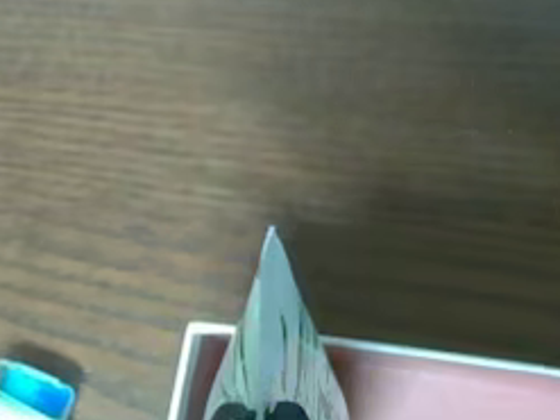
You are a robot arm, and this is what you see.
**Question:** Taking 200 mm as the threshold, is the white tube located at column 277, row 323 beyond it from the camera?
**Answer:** no

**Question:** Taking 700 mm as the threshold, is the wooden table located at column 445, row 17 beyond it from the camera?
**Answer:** no

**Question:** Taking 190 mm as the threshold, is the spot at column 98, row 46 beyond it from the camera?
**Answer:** yes

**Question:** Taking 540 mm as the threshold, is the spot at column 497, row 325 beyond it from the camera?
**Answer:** no

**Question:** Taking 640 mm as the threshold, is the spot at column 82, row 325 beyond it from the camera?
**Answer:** no

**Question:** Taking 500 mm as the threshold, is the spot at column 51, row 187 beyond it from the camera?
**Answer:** no

